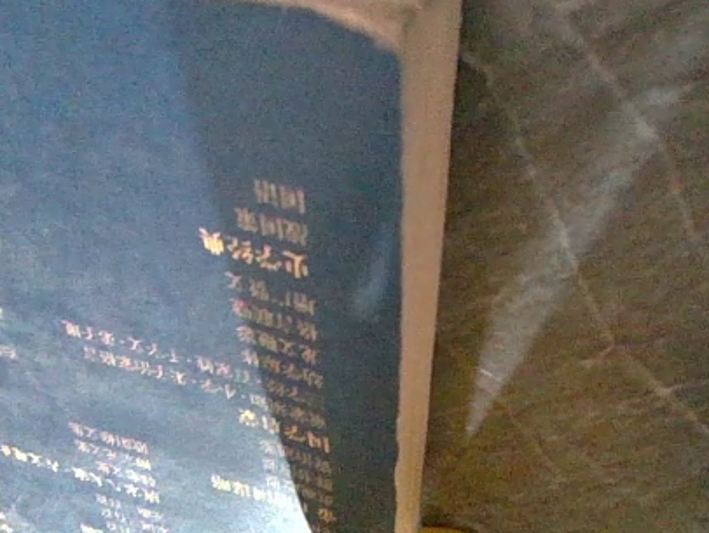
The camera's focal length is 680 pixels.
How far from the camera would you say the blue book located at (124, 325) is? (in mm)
72 mm
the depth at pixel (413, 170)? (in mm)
54 mm
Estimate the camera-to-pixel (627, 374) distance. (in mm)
63 mm
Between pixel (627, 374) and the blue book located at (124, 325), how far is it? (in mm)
51 mm
